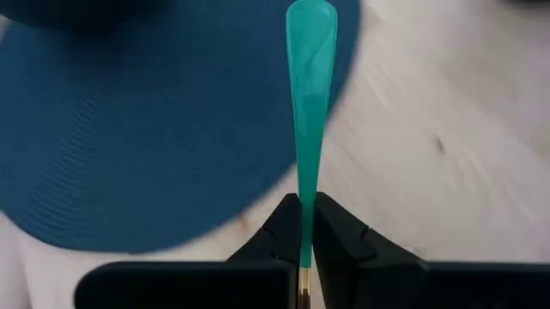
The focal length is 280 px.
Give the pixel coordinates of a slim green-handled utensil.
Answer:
[302,102]

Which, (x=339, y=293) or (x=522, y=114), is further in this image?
(x=522, y=114)

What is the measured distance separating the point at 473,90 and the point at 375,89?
0.194 feet

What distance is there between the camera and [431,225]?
0.520ft

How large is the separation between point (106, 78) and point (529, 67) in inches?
12.70

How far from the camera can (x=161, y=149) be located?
0.708 feet

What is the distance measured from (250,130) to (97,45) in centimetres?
19.4

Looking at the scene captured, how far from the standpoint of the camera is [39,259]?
219 millimetres

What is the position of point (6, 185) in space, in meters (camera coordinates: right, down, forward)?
(-0.240, 0.026, 0.246)

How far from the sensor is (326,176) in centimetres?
18.2

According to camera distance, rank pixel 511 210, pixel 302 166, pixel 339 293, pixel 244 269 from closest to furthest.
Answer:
pixel 244 269 → pixel 339 293 → pixel 302 166 → pixel 511 210

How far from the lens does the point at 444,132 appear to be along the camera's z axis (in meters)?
0.171

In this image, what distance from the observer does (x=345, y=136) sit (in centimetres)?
18.6

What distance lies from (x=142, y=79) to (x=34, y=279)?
0.180m

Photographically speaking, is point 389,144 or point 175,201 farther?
point 175,201

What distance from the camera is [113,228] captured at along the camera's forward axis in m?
0.205

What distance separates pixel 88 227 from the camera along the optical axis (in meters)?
0.211

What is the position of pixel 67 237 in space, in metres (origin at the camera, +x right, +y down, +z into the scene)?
(-0.161, 0.062, 0.213)
